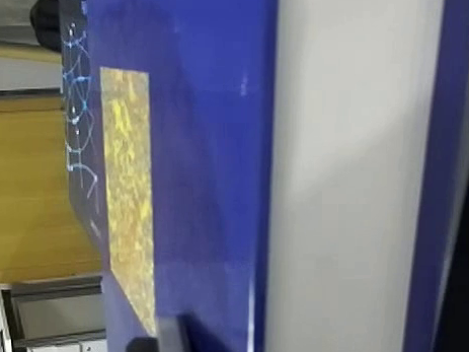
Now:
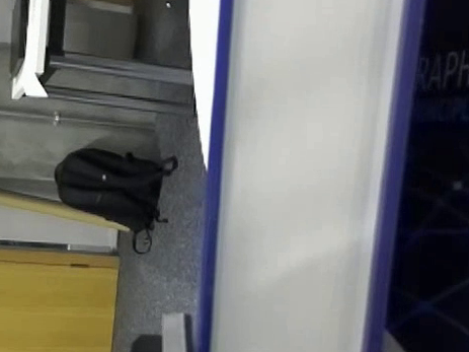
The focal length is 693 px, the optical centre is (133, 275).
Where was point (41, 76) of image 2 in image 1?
out of view
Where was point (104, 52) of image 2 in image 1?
out of view
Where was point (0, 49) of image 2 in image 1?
out of view
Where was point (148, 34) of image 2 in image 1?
out of view
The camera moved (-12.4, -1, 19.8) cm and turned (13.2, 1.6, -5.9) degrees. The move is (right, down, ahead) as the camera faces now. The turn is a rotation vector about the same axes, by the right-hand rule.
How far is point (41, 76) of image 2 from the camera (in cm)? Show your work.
Same point in image 1: out of view, so can't triangulate
Depth ≈ 196.5 cm
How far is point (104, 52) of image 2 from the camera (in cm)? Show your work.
Same point in image 1: out of view, so can't triangulate
Depth ≈ 360.5 cm
